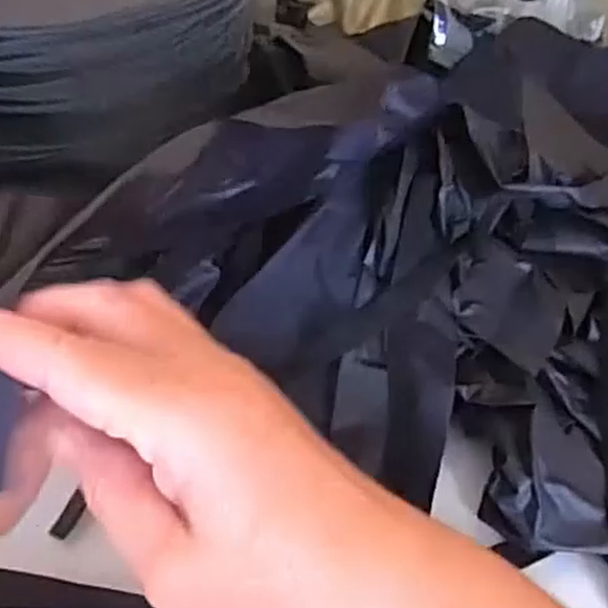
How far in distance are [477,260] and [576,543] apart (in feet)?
0.687

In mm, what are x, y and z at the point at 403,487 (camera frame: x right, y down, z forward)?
(70, 129, 566)

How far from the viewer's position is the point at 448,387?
0.580 metres

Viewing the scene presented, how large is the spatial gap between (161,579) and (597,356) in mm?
479

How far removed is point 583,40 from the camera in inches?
33.99

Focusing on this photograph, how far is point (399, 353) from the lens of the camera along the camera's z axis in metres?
0.590

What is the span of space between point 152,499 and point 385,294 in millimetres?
404

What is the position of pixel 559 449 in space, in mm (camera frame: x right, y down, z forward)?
(186, 105, 585)

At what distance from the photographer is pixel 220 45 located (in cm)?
53.2

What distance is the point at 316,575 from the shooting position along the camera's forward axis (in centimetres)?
20.5

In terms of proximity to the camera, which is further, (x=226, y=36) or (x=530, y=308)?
(x=530, y=308)

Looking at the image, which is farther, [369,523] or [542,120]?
[542,120]

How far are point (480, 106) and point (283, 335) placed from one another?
30.4 centimetres

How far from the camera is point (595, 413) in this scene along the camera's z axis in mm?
590

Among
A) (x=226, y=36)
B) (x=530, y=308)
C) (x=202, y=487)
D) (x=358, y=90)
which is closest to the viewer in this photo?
(x=202, y=487)

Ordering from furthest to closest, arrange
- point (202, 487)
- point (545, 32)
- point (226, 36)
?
point (545, 32), point (226, 36), point (202, 487)

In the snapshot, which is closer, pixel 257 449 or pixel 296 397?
pixel 257 449

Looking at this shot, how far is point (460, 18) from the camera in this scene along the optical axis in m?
0.857

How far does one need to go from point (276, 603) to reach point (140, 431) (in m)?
0.056

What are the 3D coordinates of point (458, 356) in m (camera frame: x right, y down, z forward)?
(0.116, 0.038, 0.592)

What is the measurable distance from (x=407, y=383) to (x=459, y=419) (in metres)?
0.056

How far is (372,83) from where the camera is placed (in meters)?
0.475

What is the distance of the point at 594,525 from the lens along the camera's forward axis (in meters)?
0.553
